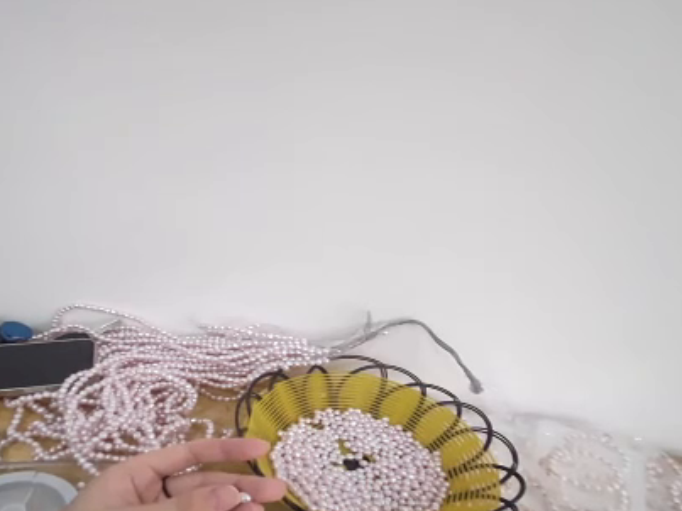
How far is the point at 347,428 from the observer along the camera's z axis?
0.440 m

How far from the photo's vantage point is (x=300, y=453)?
0.396 meters

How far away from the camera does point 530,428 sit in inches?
19.91

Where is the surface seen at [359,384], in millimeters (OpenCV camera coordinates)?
(16, 160, 477)

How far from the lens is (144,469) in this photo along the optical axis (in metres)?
0.254

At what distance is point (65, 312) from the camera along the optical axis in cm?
48.9

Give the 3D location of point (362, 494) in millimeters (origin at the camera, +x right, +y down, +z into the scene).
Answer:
(15, 235, 369)

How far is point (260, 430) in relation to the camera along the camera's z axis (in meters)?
0.390

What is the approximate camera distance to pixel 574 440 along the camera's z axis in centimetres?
49.7

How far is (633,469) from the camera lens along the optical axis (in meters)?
0.480

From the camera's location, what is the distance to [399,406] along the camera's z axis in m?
0.471

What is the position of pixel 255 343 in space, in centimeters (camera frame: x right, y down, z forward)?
(-7.8, 10.8, 46.2)
